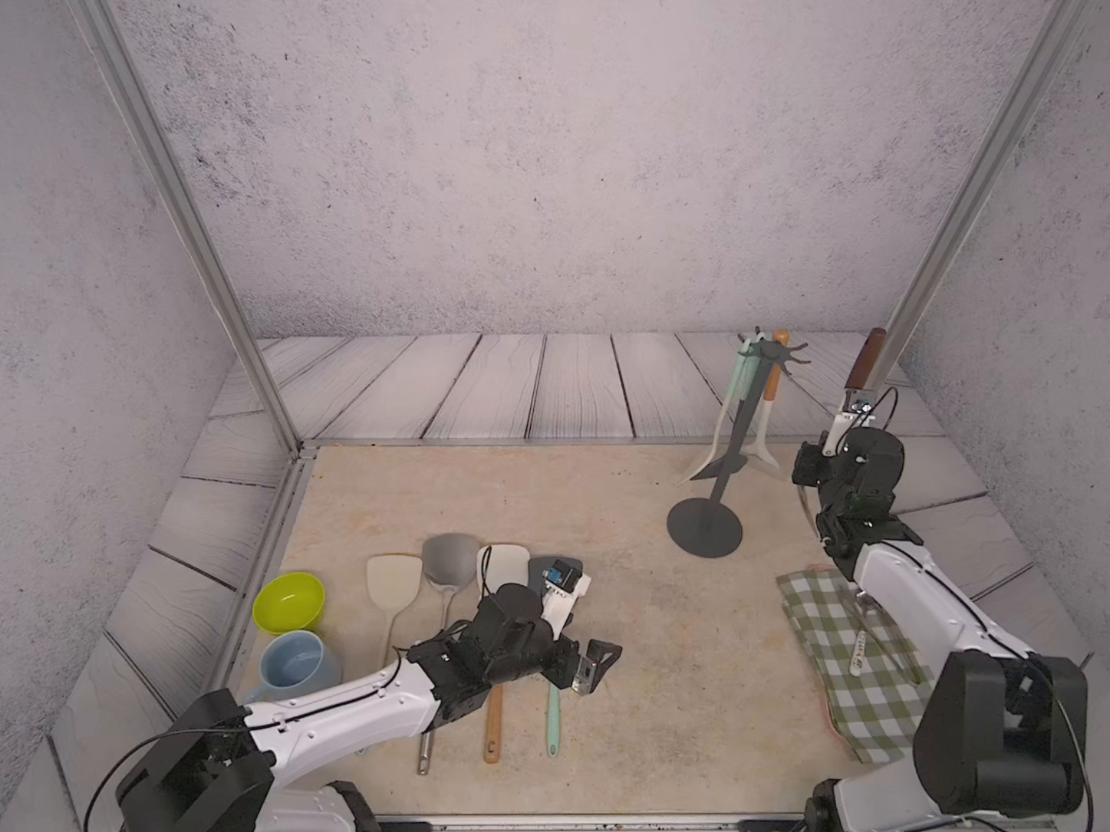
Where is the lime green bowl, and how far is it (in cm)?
(289, 601), 97.8 cm
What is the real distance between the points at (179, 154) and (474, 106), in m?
0.436
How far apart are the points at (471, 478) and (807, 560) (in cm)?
65.3
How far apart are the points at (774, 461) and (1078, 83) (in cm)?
59.4
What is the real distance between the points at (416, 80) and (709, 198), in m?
0.456
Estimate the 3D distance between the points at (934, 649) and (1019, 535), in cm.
47.4
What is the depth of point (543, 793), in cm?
80.2
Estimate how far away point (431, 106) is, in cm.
80.3
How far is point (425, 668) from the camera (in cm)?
59.7
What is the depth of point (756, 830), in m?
0.761
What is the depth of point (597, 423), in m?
1.250
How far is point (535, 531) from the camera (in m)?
1.091
